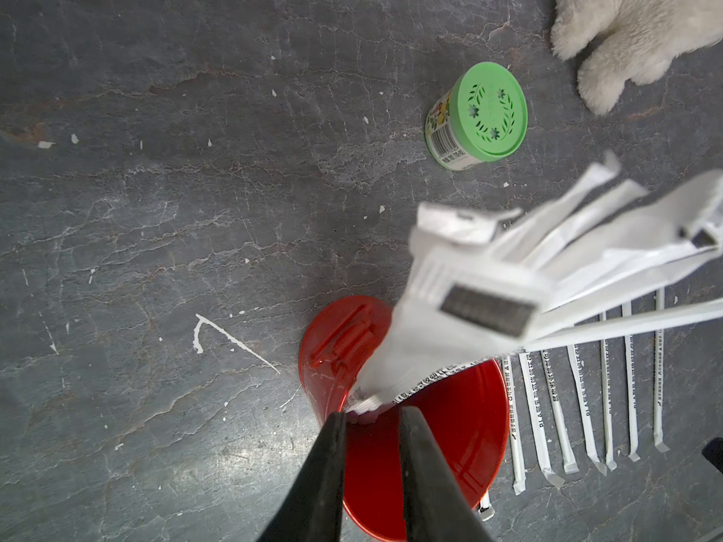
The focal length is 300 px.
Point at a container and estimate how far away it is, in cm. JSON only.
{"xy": [463, 403], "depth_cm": 18.0}
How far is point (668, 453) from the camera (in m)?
0.403
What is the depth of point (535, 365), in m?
0.316
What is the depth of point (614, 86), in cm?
31.6
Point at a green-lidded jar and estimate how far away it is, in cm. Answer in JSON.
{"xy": [478, 117], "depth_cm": 22.9}
